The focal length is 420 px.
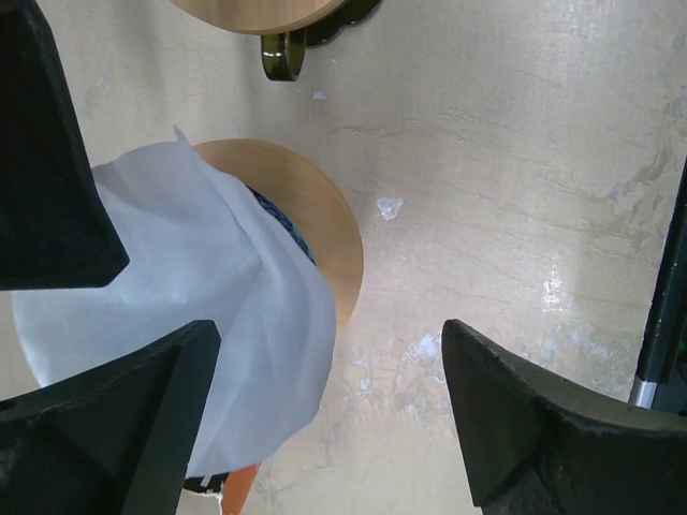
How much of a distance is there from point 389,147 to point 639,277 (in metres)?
0.189

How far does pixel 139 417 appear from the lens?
0.093m

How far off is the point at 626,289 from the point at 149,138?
0.345 metres

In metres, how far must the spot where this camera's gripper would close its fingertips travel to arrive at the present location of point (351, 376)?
0.195

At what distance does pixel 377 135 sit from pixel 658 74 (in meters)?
0.166

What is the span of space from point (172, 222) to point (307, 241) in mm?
70

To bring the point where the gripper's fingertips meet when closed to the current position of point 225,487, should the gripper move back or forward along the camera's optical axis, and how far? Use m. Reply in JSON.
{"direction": "forward", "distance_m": 0.069}

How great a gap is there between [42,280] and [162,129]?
0.700 feet

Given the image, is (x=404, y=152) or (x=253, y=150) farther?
(x=404, y=152)

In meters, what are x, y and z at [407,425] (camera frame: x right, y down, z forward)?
(0.048, 0.134, 0.339)

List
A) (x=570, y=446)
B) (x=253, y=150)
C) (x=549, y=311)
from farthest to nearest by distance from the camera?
1. (x=549, y=311)
2. (x=253, y=150)
3. (x=570, y=446)

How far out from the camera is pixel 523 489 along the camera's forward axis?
3.22 inches

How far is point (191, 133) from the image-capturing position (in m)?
0.286

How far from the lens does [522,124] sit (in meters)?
0.257

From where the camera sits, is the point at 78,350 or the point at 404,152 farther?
the point at 404,152

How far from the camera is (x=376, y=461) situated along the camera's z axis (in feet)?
1.167

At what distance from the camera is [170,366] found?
10.9cm

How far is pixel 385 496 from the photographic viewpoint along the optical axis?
0.367 metres

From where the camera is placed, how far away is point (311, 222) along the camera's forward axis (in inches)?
7.72

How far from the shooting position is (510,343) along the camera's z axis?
0.999ft

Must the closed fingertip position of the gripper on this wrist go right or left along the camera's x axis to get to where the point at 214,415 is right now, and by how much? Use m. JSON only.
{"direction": "left", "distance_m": 0.038}

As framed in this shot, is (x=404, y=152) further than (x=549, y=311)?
No

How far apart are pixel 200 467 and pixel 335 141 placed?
205 millimetres

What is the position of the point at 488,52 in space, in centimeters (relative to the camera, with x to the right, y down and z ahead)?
(8.4, -12.5, 24.7)

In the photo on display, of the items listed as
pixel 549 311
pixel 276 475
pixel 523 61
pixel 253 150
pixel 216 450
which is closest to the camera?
pixel 216 450

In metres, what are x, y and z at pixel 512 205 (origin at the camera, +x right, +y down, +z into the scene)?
(0.107, -0.037, 0.273)

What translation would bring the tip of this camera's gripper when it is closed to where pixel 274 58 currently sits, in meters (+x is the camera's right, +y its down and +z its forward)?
(-0.027, -0.120, 0.047)
